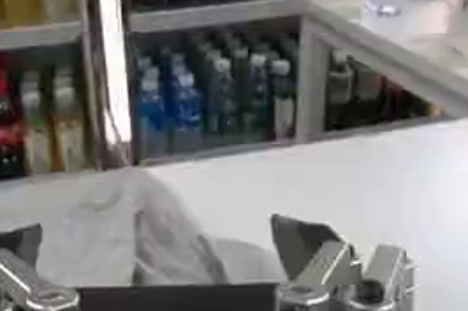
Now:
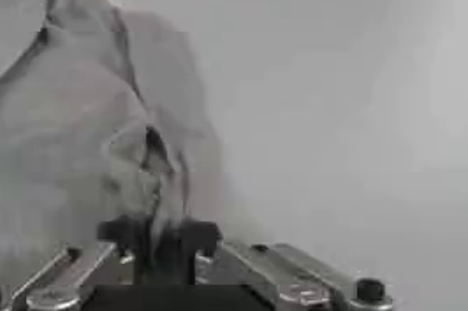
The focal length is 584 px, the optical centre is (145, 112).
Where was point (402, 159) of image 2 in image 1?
out of view
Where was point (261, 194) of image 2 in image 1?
out of view
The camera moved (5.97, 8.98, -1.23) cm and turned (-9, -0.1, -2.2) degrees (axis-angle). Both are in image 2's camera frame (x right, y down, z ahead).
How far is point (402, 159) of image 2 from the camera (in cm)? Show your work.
Same point in image 1: out of view, so can't triangulate
Estimated depth ≈ 26.8 cm
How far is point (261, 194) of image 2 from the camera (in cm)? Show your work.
Same point in image 1: out of view, so can't triangulate
Estimated depth ≈ 24.9 cm
